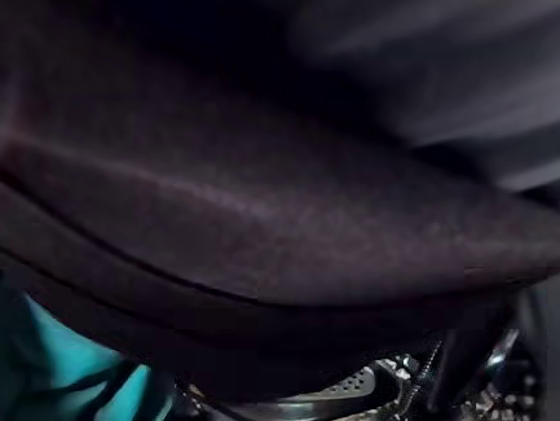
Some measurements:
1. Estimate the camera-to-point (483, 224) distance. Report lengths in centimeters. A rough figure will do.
9 centimeters
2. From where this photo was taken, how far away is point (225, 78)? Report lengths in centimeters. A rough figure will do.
8 centimeters
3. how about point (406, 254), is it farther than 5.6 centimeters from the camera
Yep
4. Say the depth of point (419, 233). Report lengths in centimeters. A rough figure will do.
9 centimeters
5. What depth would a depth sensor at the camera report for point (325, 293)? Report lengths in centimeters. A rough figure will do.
9 centimeters
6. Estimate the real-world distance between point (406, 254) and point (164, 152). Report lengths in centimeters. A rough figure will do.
6 centimeters
